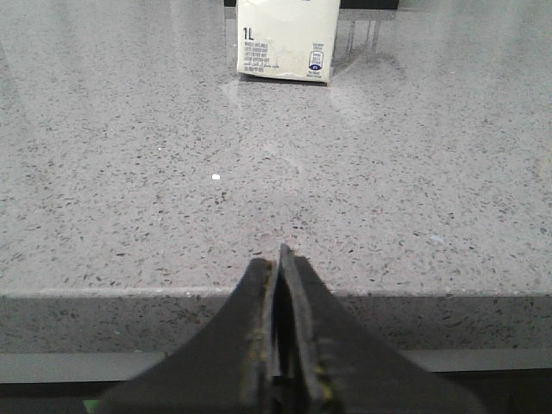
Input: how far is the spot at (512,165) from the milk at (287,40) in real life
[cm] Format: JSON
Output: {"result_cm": 17.6}
